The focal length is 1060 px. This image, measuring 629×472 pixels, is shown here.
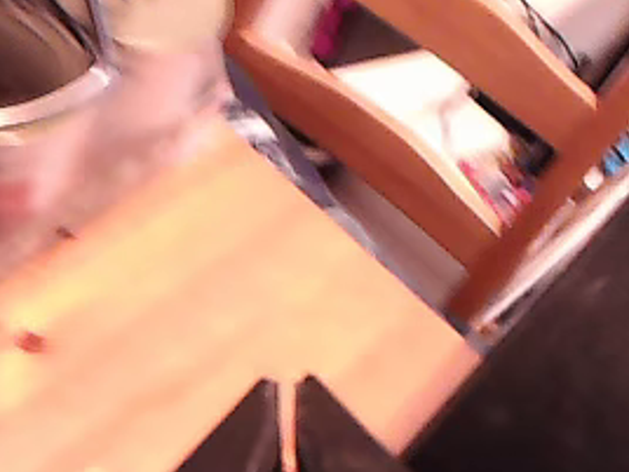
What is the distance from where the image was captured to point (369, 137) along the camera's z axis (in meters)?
0.900

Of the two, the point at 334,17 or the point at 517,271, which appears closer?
the point at 517,271

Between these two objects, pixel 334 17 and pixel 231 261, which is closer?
pixel 231 261

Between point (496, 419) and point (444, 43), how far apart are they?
725 millimetres

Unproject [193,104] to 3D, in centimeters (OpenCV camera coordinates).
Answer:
(-7.0, -7.6, 60.6)

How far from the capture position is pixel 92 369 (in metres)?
0.548

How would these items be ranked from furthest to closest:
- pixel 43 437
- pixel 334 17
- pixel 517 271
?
pixel 334 17, pixel 517 271, pixel 43 437

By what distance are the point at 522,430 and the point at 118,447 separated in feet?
1.387

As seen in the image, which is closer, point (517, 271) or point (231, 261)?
point (231, 261)

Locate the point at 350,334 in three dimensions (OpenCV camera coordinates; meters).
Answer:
(0.021, 0.056, 0.616)

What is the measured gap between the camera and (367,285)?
643 millimetres

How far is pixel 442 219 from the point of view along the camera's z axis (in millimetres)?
896

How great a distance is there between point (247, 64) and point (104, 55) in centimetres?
41.6

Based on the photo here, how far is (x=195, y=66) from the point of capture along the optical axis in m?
0.574

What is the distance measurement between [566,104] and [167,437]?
0.406 metres

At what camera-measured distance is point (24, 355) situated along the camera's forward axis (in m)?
0.539

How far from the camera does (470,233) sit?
2.898ft

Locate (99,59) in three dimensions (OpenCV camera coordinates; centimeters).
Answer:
(-10.5, -8.6, 51.0)

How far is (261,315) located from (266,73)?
36.8 cm

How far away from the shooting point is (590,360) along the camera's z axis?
134 mm

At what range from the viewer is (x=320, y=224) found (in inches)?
26.00

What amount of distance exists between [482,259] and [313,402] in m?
0.771

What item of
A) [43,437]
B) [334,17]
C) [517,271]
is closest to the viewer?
[43,437]
